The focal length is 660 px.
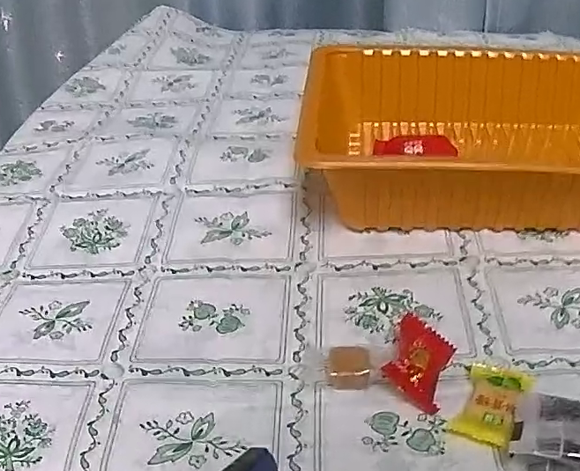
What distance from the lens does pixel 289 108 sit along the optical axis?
597 millimetres

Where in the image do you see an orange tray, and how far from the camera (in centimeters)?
(508, 187), 38.4 centimeters

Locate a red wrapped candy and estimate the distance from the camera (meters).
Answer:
(419, 360), 0.309 meters

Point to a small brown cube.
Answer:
(349, 367)

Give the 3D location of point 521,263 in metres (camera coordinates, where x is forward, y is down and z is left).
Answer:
(0.391, 0.016, -0.143)

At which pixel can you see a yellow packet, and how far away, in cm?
(493, 406), 28.9 cm

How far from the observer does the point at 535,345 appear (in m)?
0.334

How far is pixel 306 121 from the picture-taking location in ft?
1.374

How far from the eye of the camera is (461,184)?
0.386m

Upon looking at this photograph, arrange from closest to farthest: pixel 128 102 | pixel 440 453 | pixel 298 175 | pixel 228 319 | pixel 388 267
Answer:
pixel 440 453, pixel 228 319, pixel 388 267, pixel 298 175, pixel 128 102

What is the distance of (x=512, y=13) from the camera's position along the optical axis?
0.813 m

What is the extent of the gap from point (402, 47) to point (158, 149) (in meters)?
0.219

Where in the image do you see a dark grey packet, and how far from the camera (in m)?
(565,430), 0.261 m

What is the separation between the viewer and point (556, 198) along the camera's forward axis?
0.389 meters

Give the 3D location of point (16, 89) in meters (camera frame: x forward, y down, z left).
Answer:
(0.902, -0.218, 0.412)

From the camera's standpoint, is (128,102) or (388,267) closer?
(388,267)

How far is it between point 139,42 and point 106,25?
15.3 centimetres

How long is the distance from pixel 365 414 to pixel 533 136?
0.328 m

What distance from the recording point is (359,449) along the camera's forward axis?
289 millimetres

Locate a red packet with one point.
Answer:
[414,146]

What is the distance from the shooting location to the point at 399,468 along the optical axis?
0.912ft

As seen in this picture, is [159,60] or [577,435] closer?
[577,435]

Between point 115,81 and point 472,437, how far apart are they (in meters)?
0.543
